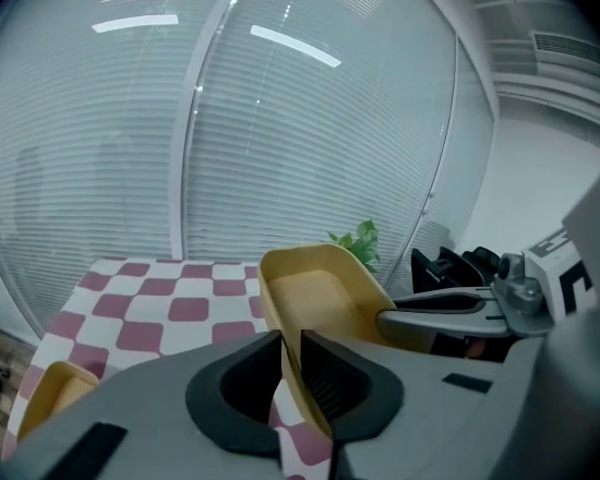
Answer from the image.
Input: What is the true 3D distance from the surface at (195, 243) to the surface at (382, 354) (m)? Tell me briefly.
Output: approx 0.525 m
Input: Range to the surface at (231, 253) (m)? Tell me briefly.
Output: About 0.507 m.
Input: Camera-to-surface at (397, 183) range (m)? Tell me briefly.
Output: 0.660 m.
